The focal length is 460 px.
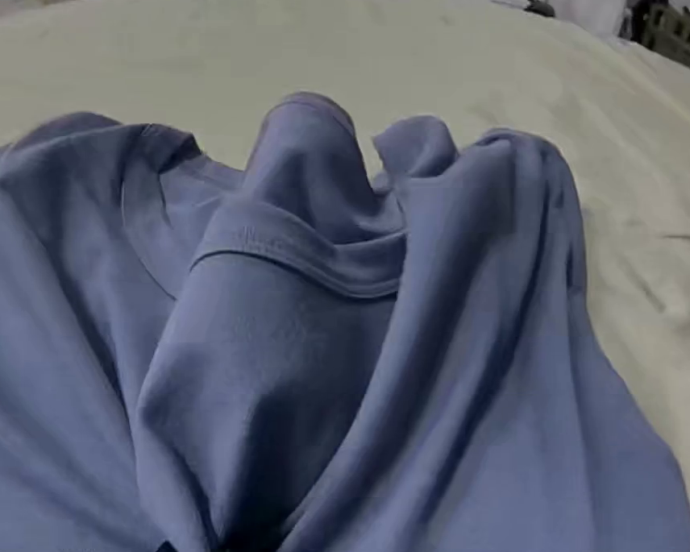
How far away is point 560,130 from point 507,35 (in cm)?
32.5

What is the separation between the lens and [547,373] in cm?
13.3

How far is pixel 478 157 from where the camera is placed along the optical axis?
16.0 cm

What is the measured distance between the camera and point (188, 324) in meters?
0.103

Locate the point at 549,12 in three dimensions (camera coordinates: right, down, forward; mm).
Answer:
(1339, -1590, 2423)

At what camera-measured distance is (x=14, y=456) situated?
9.7cm

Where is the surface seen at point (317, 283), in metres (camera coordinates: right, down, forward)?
(-0.007, 0.002, 0.120)

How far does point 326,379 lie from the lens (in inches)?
4.31

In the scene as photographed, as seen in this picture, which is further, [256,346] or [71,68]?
[71,68]

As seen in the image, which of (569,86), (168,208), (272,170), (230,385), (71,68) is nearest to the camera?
(230,385)

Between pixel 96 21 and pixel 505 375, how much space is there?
0.589 meters

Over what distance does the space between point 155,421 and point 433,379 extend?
7.3 centimetres

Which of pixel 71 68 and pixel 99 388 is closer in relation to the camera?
pixel 99 388

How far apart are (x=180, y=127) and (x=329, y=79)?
121mm

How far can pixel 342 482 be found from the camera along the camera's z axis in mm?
100

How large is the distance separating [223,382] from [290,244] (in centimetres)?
4.1

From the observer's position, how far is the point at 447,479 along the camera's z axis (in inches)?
4.28

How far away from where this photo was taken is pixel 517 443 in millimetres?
118

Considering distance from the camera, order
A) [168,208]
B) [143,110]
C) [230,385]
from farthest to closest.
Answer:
[143,110]
[168,208]
[230,385]

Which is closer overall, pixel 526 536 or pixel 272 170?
pixel 526 536

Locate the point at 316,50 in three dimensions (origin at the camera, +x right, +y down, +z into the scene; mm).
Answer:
(-13, -188, 360)

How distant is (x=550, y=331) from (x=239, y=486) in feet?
0.351

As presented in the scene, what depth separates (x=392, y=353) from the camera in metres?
0.118
